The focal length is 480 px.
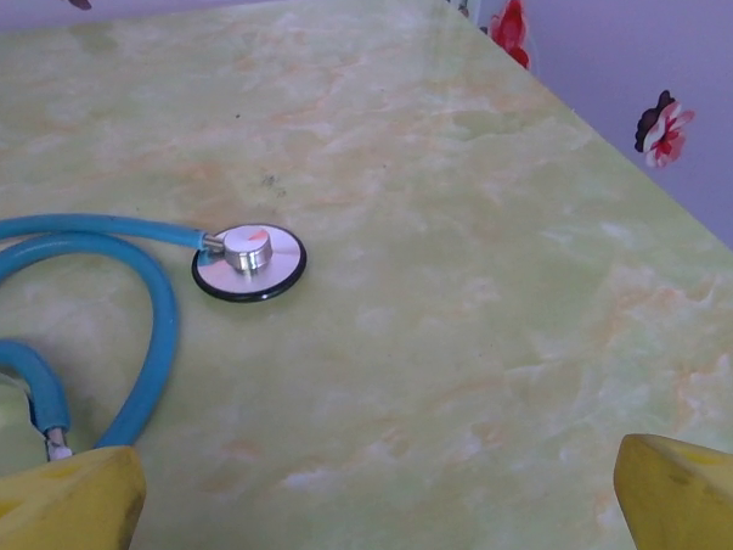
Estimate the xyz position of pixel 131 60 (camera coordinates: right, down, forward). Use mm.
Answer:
(-156, -142, 313)

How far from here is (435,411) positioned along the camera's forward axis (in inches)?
6.29

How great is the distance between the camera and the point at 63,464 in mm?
84

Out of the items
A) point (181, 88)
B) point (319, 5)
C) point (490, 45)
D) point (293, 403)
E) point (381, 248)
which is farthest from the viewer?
point (319, 5)

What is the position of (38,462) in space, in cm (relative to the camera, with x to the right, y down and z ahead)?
(-10.1, 5.8, 14.4)

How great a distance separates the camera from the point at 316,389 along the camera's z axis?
0.538ft

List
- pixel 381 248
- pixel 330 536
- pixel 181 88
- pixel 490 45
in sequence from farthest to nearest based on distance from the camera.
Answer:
pixel 490 45 → pixel 181 88 → pixel 381 248 → pixel 330 536

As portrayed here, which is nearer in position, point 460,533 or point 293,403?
point 460,533

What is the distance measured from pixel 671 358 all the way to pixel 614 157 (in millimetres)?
126

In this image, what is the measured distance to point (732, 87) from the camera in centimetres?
25.7

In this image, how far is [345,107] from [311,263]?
0.124 metres

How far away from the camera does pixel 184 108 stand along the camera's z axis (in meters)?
0.277

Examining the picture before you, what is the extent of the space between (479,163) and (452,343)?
0.374 feet

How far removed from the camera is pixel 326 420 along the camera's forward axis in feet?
0.515

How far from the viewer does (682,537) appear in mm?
75

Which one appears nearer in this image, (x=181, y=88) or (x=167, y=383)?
(x=167, y=383)

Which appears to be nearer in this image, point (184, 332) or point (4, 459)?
point (4, 459)

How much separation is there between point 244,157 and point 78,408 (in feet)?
0.472

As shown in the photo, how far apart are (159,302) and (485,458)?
12.9cm

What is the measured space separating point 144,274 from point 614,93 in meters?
0.324

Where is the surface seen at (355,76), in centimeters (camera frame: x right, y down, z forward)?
(-0.7, -12.8, 30.5)

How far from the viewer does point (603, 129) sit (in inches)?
13.55

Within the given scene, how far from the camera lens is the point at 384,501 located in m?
0.141
